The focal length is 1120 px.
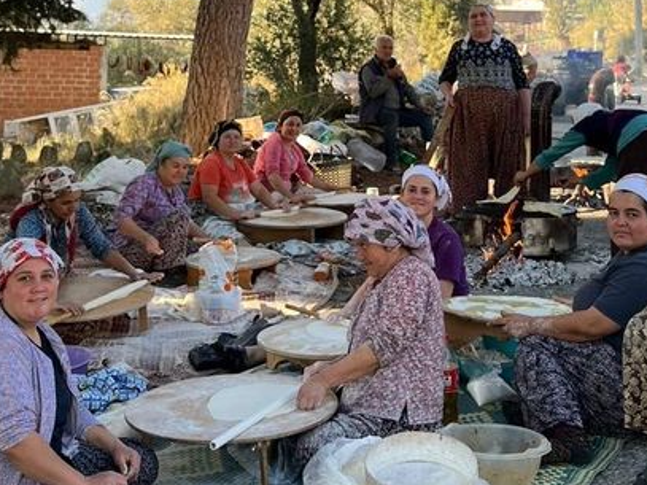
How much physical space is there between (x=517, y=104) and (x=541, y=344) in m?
4.62

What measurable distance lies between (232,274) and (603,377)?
8.99 feet

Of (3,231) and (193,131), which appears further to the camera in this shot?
(193,131)

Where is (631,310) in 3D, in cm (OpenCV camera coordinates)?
(123, 27, 441)

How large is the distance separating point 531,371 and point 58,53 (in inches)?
601

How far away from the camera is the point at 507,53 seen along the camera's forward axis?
8.82 m

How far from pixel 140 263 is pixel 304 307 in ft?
3.62

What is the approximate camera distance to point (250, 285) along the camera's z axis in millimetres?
7165

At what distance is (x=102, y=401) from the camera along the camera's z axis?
4838mm

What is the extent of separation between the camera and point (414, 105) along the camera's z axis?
14091 millimetres

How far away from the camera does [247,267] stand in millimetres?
7046

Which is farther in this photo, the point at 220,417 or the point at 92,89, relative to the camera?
the point at 92,89

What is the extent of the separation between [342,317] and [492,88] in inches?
160

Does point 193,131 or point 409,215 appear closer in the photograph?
point 409,215

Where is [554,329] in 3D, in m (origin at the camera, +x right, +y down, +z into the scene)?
(0.94, 0.36, 4.53)

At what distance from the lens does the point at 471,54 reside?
8850 mm

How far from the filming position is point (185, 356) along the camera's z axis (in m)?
5.79

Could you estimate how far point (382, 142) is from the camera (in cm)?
1304

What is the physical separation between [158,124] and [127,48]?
13.4 meters

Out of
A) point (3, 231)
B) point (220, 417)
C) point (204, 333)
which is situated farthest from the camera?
point (3, 231)

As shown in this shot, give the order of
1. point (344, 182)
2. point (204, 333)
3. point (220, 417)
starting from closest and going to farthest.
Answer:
point (220, 417), point (204, 333), point (344, 182)

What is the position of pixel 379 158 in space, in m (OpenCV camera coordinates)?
(0.63, -0.95, 12.51)

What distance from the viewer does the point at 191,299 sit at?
6.66 m
